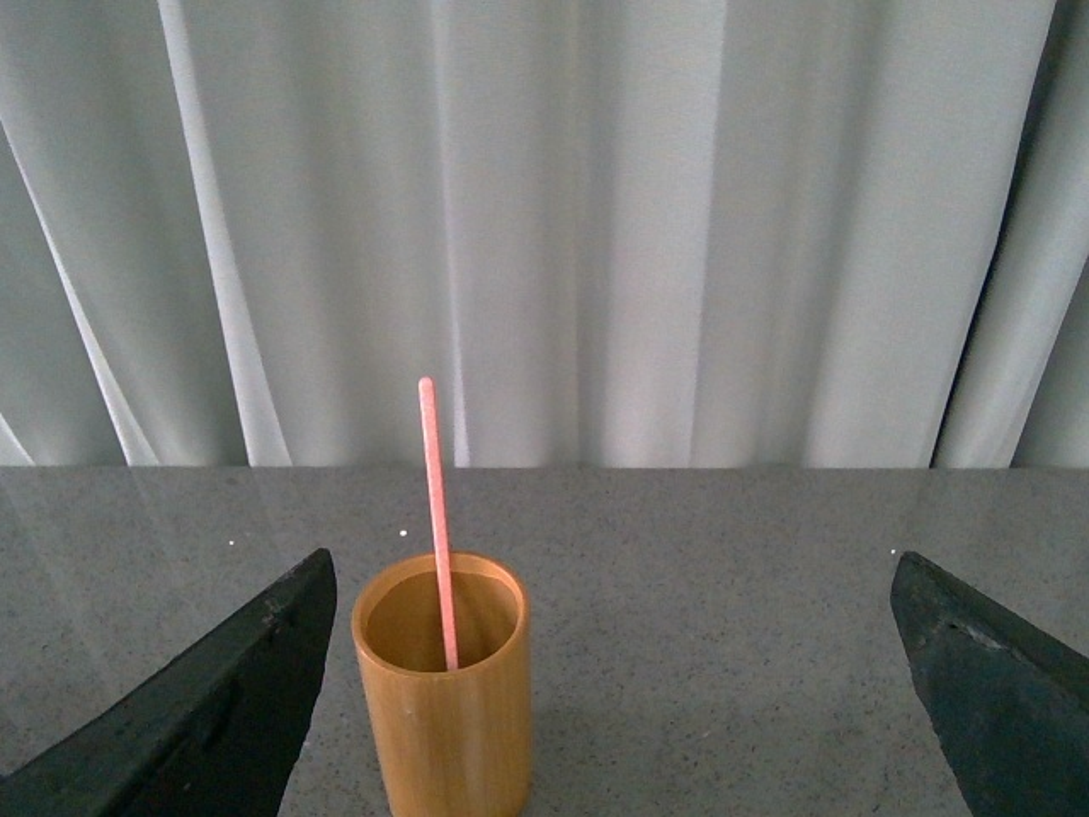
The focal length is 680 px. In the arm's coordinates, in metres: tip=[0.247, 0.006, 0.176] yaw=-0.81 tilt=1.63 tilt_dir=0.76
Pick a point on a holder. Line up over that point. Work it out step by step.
Holder: pixel (444, 698)
Where the gripper would land: below the image
Gap right in the image ≈ -0.055 m
Gap up in the image ≈ 0.119 m
Image right, in the arm's axes = (cos(yaw), sin(yaw)) = (cos(-0.81), sin(-0.81)) = (0.689, -0.724)
Image up, in the arm's axes = (-sin(yaw), cos(yaw)) = (0.724, 0.689)
Move = gap right · image right + gap up · image up = -0.055 · (0.689, -0.724) + 0.119 · (0.724, 0.689) = (0.048, 0.122) m
Goal = tip + move = (0.247, 0.006) + (0.048, 0.122) = (0.295, 0.128) m
Length of the move = √(0.048² + 0.122²) = 0.131 m
Lined up before the move (within 0.02 m)? 0.131 ≥ 0.02, so no
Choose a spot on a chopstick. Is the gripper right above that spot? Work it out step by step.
Chopstick: pixel (438, 513)
Where the gripper would land: below the image
Gap right in the image ≈ -0.064 m
Gap up in the image ≈ 0.191 m
Image right, in the arm's axes = (cos(yaw), sin(yaw)) = (cos(-0.81), sin(-0.81)) = (0.689, -0.724)
Image up, in the arm's axes = (-sin(yaw), cos(yaw)) = (0.724, 0.689)
Move = gap right · image right + gap up · image up = -0.064 · (0.689, -0.724) + 0.191 · (0.724, 0.689) = (0.094, 0.178) m
Goal = tip + move = (0.247, 0.006) + (0.094, 0.178) = (0.341, 0.184) m
Length of the move = √(0.094² + 0.178²) = 0.201 m
Lined up (within 0.02 m)? 0.201 ≥ 0.02, so no
